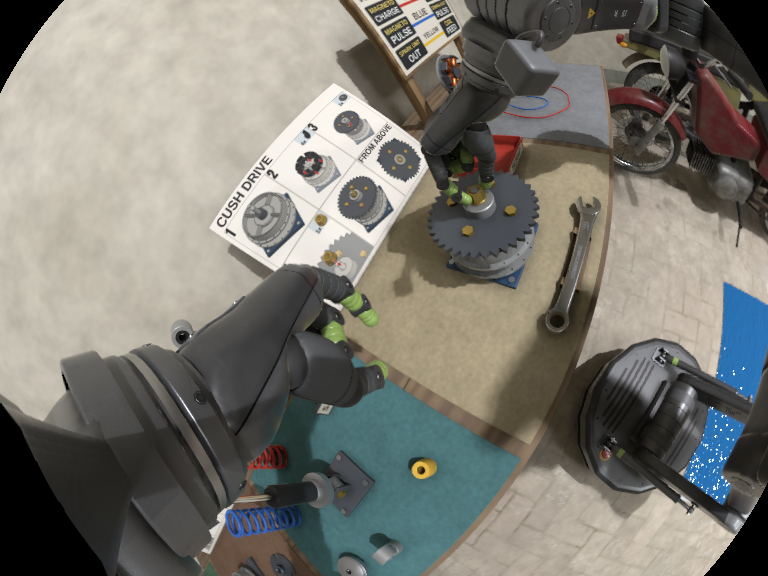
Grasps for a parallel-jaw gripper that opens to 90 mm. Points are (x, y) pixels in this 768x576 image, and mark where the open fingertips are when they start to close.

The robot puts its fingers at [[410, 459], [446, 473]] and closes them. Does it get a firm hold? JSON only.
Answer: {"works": true}

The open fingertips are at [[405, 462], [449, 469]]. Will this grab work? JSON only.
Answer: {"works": true}

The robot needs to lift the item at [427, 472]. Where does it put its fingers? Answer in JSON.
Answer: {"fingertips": [[419, 453], [434, 482]]}

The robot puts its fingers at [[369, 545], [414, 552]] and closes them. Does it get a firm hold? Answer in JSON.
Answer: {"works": true}

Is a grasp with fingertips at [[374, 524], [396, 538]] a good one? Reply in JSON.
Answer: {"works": false, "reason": "slips"}

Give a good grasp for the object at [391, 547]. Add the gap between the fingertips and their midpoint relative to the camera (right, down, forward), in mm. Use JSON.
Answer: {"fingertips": [[381, 540], [402, 558]], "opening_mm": 42, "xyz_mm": [10, 362, 229]}

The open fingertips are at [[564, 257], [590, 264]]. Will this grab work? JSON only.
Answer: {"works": true}

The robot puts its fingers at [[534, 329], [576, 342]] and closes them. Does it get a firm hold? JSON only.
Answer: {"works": false, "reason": "off_balance"}

